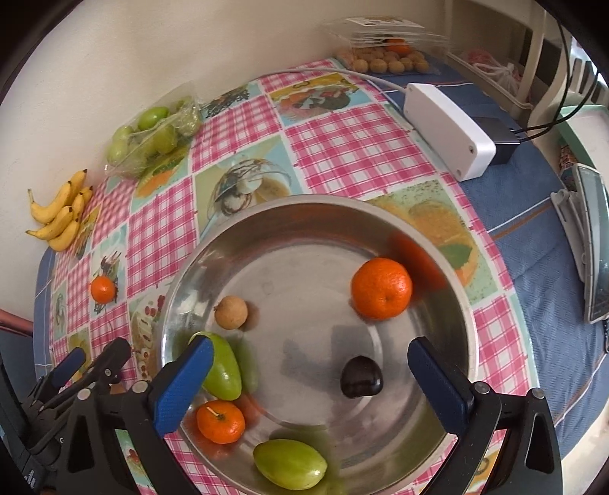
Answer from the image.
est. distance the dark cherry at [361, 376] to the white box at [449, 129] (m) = 0.219
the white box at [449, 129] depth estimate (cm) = 15.8
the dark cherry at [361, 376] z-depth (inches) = 5.2
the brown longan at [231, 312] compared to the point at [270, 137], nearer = brown longan at [231, 312]
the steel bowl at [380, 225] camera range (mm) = 153
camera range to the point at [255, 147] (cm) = 23.9
